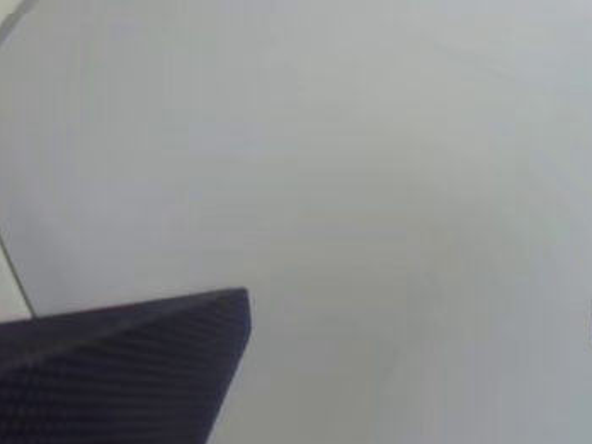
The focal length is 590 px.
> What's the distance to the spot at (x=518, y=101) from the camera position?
around 64.6 centimeters
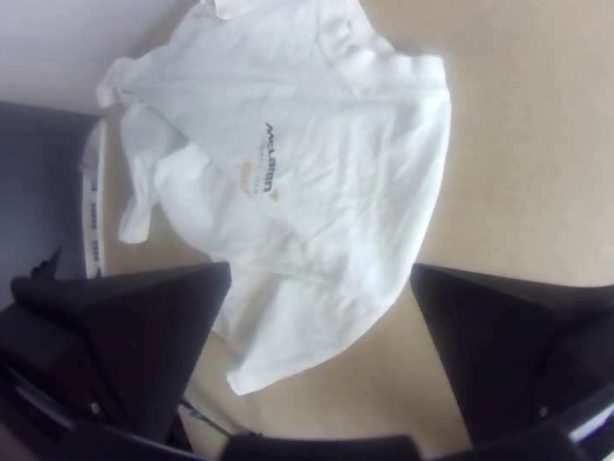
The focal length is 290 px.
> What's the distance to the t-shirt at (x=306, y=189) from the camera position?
around 23.6 centimeters
